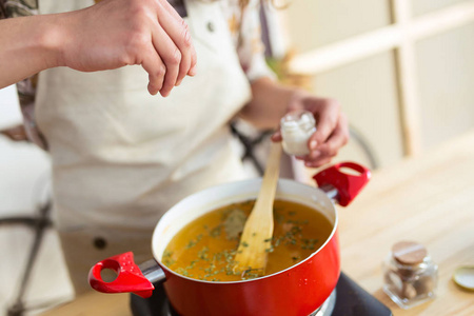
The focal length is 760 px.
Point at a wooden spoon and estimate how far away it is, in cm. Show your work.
Pixel: (260, 220)
Opposite edges: (249, 270), (278, 143)
Span in pixels = √((278 - 249)² + (270 - 143)²) = 130 px
True span ≈ 14.7 cm
Distance = focal length × true span / span in pixels = 760 × 14.7 / 130 = 85.9 cm
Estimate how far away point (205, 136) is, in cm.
110.1
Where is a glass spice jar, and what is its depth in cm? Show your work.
Pixel: (410, 274)
Opposite edges: (406, 241), (412, 305)
Span in pixels = √((412 - 406)² + (305 - 241)²) = 64 px
True span ≈ 7.3 cm
Distance = focal length × true span / span in pixels = 760 × 7.3 / 64 = 86.7 cm
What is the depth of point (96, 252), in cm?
112.3
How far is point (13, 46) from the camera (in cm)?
72.8
